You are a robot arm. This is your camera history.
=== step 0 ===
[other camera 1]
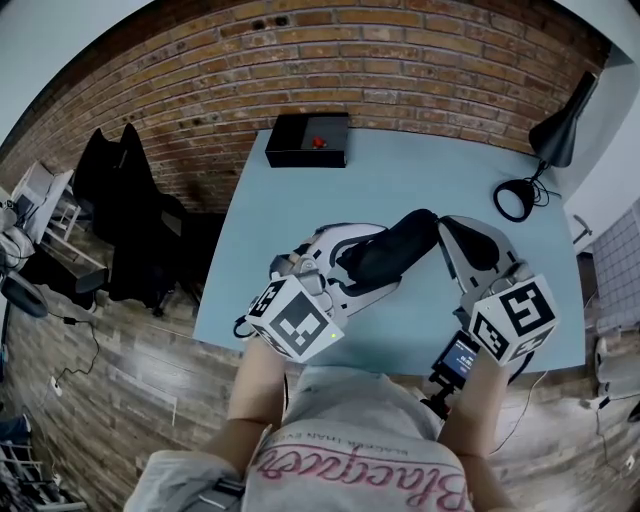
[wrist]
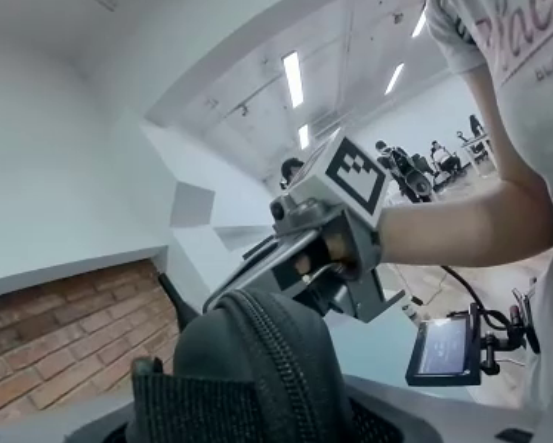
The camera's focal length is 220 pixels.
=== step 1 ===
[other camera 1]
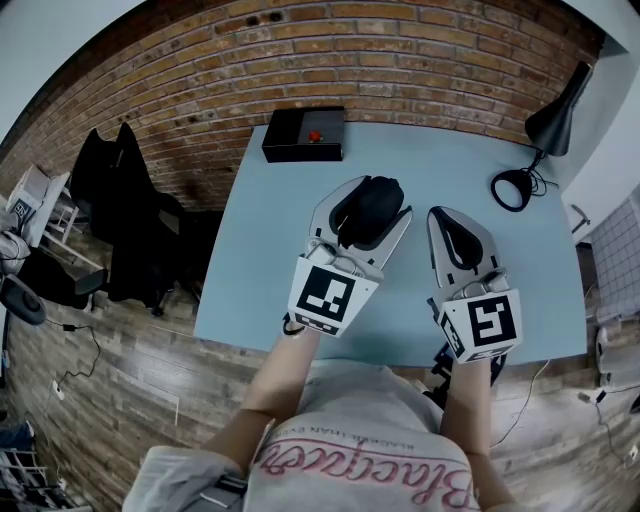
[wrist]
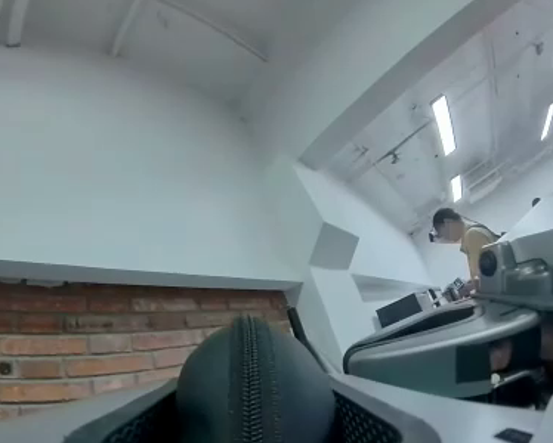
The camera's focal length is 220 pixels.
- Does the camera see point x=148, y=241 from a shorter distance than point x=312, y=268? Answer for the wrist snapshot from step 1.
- yes
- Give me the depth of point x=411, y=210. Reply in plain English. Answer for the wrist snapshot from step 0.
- Point x=411, y=210 is at a depth of 20.2 cm.
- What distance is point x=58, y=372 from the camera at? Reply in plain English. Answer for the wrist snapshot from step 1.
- The z-distance from the camera to point x=58, y=372 is 30.1 cm.
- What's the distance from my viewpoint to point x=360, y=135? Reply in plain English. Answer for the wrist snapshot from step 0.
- Point x=360, y=135 appears at a camera distance of 538.9 cm.
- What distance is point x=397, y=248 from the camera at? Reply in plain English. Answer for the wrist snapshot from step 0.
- In camera coordinates, point x=397, y=248 has a depth of 19.8 cm.
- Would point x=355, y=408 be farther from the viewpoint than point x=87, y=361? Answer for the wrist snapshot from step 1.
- no
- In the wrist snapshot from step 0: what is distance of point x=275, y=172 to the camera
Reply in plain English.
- The estimated depth of point x=275, y=172 from the camera is 544.8 cm.
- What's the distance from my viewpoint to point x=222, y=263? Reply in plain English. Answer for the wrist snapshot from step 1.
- The camera sees point x=222, y=263 at a depth of 75.2 cm.
